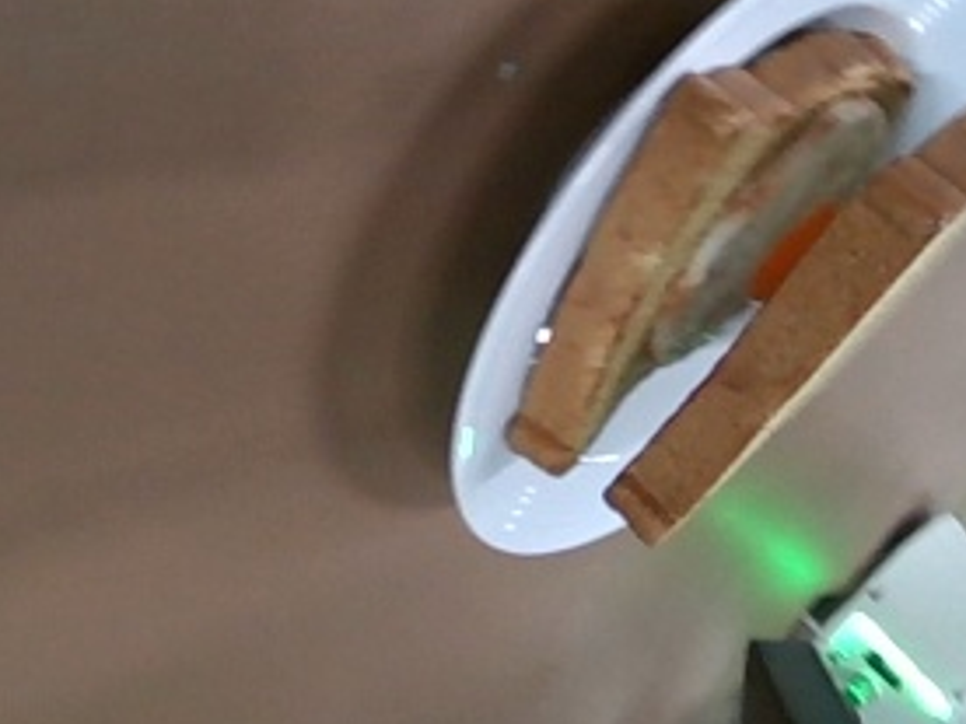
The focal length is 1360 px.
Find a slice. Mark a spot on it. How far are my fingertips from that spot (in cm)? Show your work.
Where the fingertips would meet: pixel (345, 713), depth ≈ 16.4 cm
Slice: pixel (922, 201), depth ≈ 30.8 cm
Forward = object depth - fingertip depth = 30.8 - 16.4 = 14.4 cm
Right of the fingertips ≈ 12.2 cm
Down from the fingertips ≈ -6.2 cm
Straight-line distance = sqrt(forward^2 + right^2 + down^2) = sqrt(14.4^2 + 12.2^2 + (-6.2)^2) = 19.9 cm
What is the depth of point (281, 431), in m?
0.341
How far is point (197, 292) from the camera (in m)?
0.290
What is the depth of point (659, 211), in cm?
31.4
